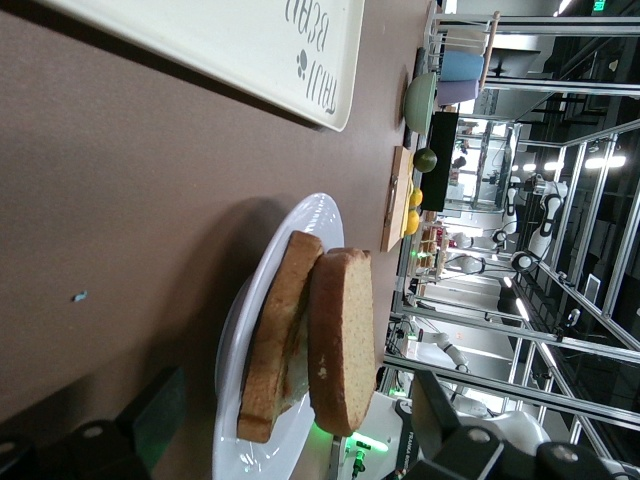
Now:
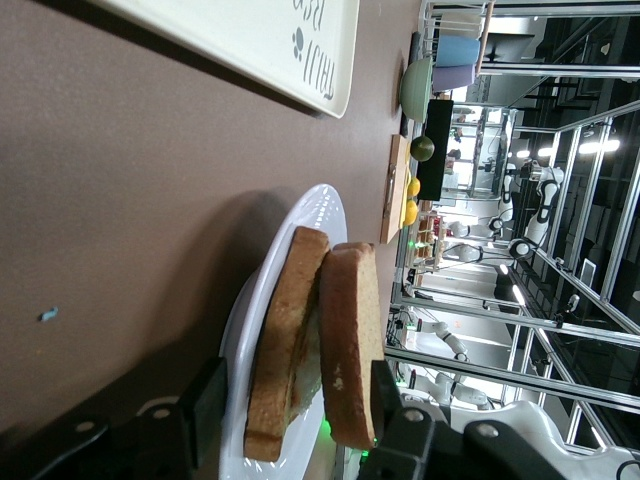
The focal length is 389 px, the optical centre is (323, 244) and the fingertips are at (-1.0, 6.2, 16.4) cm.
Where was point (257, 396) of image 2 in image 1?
[251, 382]
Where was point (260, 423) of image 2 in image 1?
[253, 407]
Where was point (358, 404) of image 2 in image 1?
[339, 392]
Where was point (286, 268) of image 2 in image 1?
[282, 268]
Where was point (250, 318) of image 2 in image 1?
[245, 311]
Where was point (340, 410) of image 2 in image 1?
[323, 397]
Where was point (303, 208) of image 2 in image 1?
[300, 214]
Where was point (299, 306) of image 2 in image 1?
[292, 303]
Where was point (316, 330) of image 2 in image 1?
[306, 325]
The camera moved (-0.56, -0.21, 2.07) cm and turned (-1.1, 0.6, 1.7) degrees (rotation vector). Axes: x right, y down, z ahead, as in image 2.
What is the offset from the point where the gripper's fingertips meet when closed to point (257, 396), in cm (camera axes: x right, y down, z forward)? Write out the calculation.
Match in image 1: (251, 382)
Lens distortion: small
Without the rotation = (251, 382) rotated by (1.1, -0.6, -1.7) degrees = (251, 376)
Disparity in y = 376 - 396 = -20 px
Pixels from centre = 376 - 244 = 132 px
Depth = (focal length * move down - pixels from centre * move ahead) / disparity = (389 * (-0.21) - 132 * 2.07) / (-20) = (-81.69 - 273.24) / (-20) = -354.93 / (-20) = 17.7 cm
Right of the camera = (x - centre x) * depth / focal length = (257 - 323) * 17.7 / 389 = -3.0 cm
Down from the camera = (y - centre y) * depth / focal length = (396 - 244) * 17.7 / 389 = 6.9 cm
From the fingertips = (right, down, depth) - fingertips = (-3.0, 6.9, 17.7) - (-1.0, 6.2, 16.4) = (-2.0, 0.7, 1.3) cm
Between the fingers? maybe
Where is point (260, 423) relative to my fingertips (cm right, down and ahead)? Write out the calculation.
Match in image 1: (253, 407)
Lens distortion: small
Without the rotation = (253, 407) rotated by (1.1, -0.6, -1.7) degrees = (254, 401)
Disparity in y = 401 - 423 = -22 px
Pixels from centre = 401 - 244 = 157 px
Depth = (focal length * move down - pixels from centre * move ahead) / disparity = (389 * (-0.21) - 157 * 2.07) / (-22) = (-81.69 - 324.99) / (-22) = -406.68 / (-22) = 18.5 cm
Right of the camera = (x - centre x) * depth / focal length = (260 - 323) * 18.5 / 389 = -3.0 cm
Down from the camera = (y - centre y) * depth / focal length = (423 - 244) * 18.5 / 389 = 8.5 cm
From the fingertips = (right, down, depth) - fingertips = (-3.0, 8.5, 18.5) - (-1.0, 6.2, 16.4) = (-2.0, 2.3, 2.1) cm
Between the fingers? no
